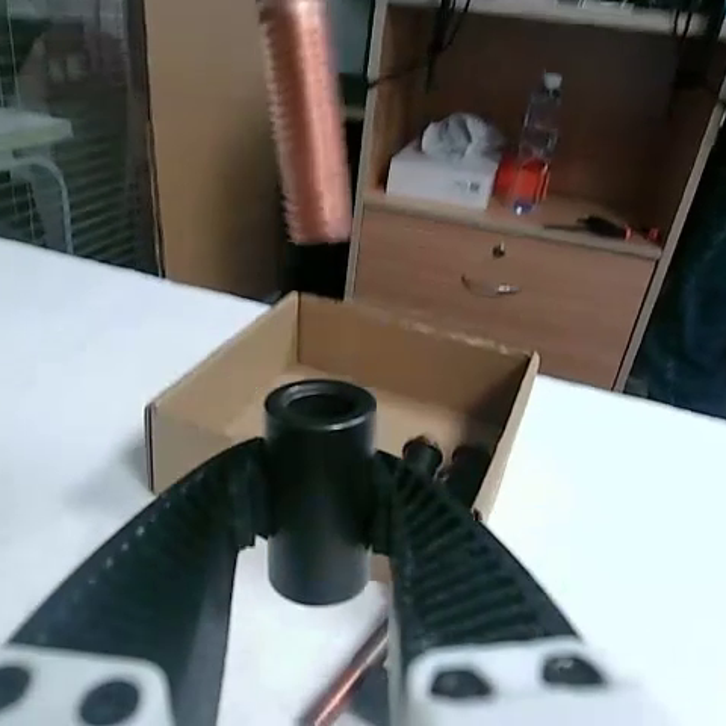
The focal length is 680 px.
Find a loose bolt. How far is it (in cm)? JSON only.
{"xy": [353, 681], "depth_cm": 23.6}
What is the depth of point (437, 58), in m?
1.285
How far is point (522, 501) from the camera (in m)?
0.347
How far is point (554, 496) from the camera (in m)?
0.354
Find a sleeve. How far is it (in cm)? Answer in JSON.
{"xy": [321, 452], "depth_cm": 12.1}
